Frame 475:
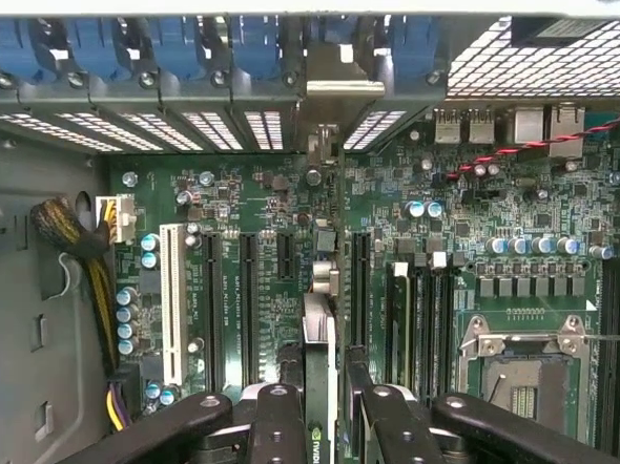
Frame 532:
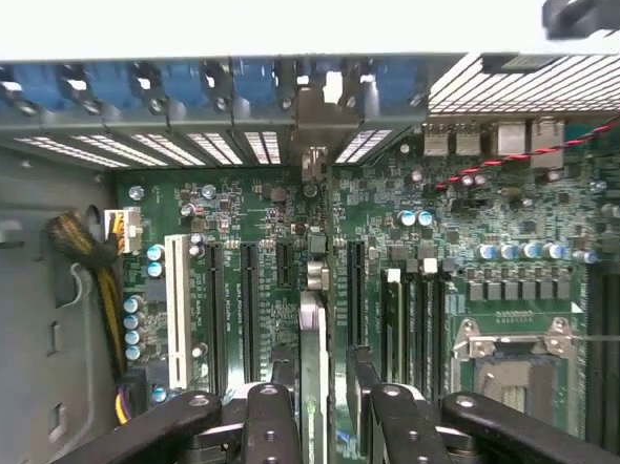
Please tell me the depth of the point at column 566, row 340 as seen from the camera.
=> 248 mm
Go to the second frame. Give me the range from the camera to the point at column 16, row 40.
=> 86 mm
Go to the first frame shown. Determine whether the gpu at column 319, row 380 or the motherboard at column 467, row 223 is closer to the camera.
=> the gpu
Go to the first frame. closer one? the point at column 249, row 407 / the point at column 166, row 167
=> the point at column 249, row 407
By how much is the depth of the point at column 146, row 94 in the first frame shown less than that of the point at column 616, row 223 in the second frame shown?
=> 133 mm
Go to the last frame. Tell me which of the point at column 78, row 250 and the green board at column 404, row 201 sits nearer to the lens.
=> the point at column 78, row 250
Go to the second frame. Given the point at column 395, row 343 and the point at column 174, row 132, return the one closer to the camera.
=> the point at column 174, row 132
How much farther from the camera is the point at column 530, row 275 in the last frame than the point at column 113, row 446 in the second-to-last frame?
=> 167 mm
